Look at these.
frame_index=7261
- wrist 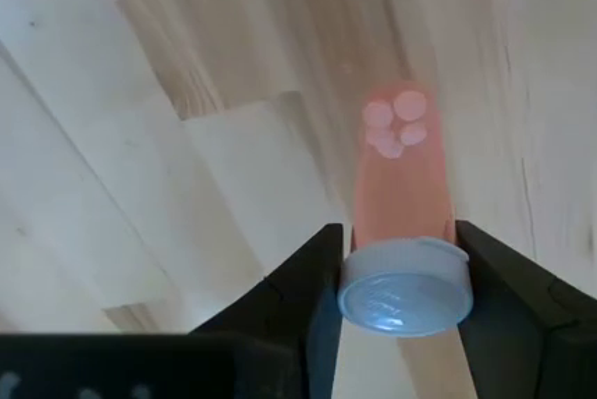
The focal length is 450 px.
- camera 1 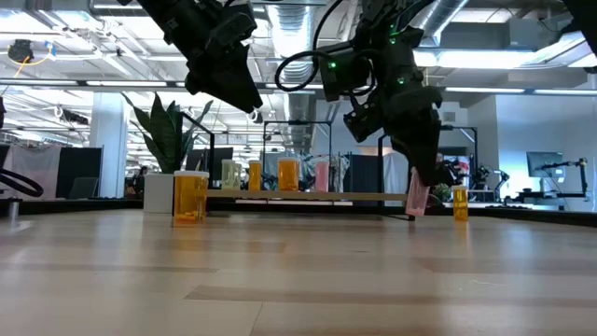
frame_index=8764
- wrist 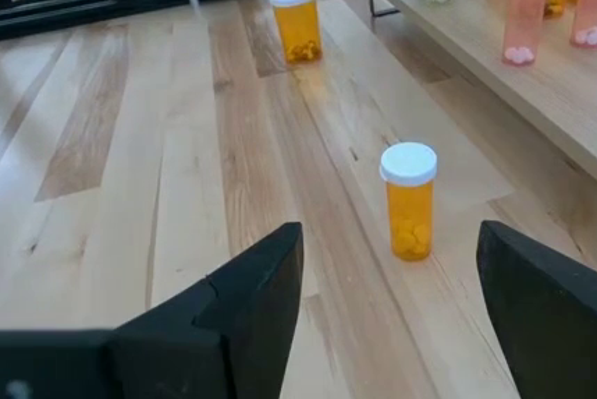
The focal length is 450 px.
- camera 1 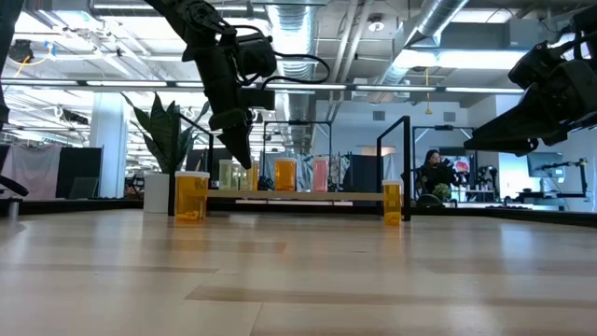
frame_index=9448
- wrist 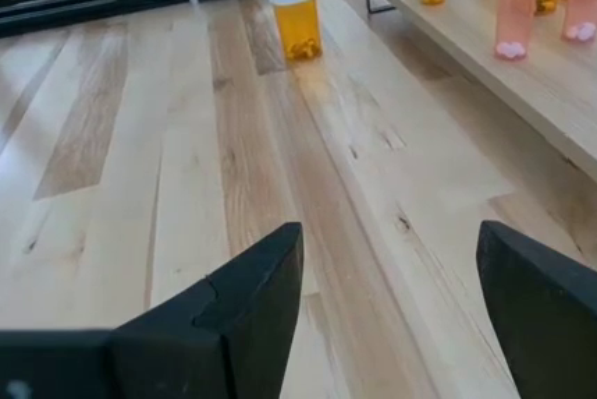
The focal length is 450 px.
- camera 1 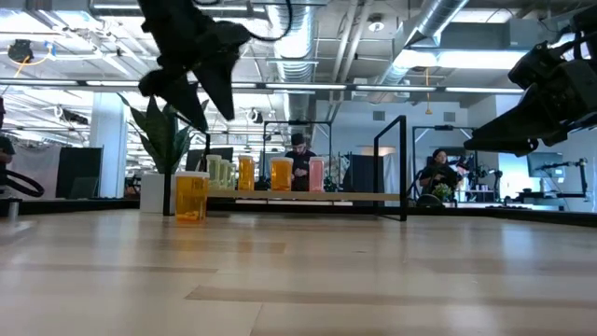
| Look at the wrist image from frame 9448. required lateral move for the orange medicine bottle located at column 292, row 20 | left |
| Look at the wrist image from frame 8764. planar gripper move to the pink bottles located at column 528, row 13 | right: 4 inches and up: 2 inches |
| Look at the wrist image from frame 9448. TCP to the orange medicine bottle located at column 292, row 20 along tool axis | 14 inches |
